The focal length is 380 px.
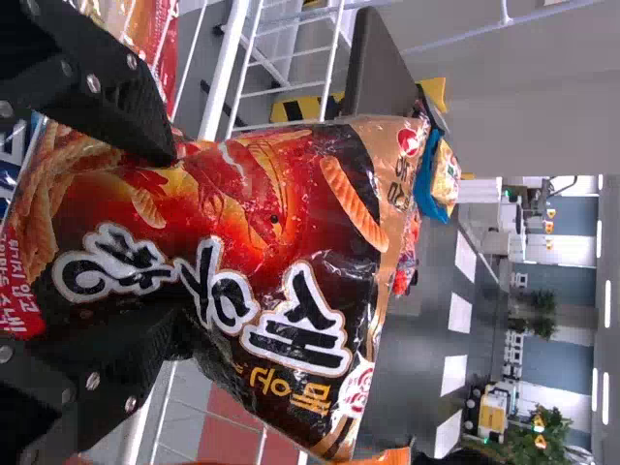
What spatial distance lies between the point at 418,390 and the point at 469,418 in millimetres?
3023

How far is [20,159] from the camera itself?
0.218m

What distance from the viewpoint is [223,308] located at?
14.4 centimetres

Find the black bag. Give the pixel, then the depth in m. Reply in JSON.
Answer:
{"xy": [280, 242], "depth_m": 0.142}

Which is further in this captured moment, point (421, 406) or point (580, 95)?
point (421, 406)

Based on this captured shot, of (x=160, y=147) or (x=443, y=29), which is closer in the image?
(x=160, y=147)

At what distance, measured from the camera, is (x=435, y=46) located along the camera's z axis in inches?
53.67

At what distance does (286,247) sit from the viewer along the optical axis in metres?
0.142

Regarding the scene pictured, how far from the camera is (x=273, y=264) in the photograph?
0.142 meters

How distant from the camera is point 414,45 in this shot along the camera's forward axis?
55.49 inches

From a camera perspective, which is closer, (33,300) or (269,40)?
(33,300)

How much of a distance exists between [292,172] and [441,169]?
1148mm

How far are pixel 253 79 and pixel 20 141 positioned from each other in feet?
5.280

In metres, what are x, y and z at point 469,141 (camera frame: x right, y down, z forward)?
(0.661, -0.378, 1.622)

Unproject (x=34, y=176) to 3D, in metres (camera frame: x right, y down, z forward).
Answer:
(-0.115, -0.022, 0.156)

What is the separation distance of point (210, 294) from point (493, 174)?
1.971 metres

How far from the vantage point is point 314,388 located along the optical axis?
0.144 meters

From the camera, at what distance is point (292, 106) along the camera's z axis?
1742mm
